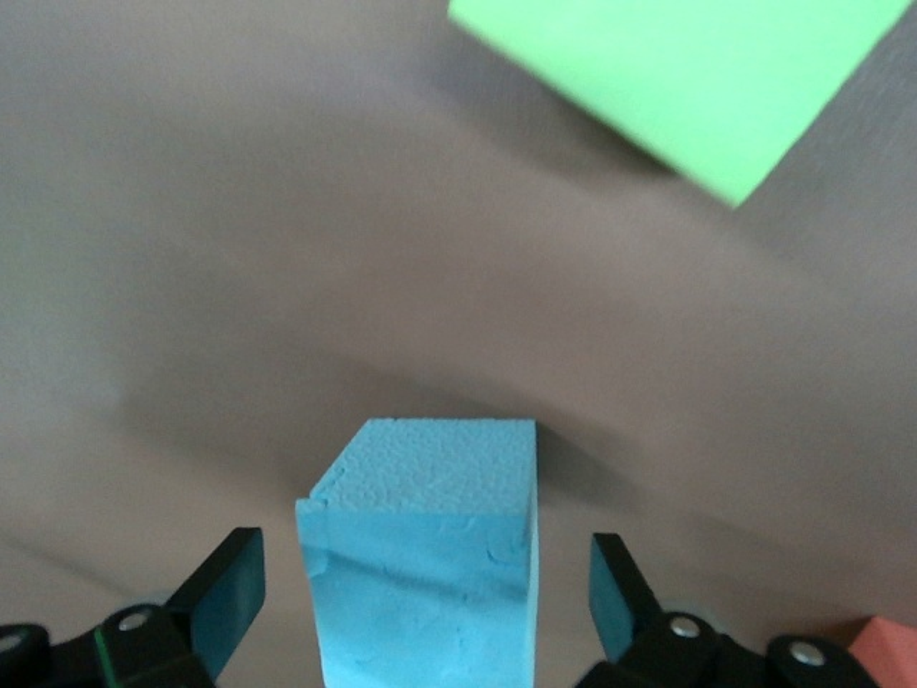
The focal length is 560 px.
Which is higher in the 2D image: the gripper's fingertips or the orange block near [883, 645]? The gripper's fingertips.
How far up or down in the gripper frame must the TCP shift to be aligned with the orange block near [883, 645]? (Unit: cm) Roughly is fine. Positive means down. +3
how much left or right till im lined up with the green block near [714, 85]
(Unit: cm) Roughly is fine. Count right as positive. +5
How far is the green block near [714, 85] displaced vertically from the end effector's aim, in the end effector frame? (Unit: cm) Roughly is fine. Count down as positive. -11
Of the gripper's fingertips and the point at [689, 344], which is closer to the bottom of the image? The gripper's fingertips.
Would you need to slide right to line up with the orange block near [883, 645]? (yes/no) Yes.
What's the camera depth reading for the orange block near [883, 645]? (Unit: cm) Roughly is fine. 18
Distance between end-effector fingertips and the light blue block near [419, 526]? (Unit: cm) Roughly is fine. 4
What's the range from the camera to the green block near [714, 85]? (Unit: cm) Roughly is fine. 8
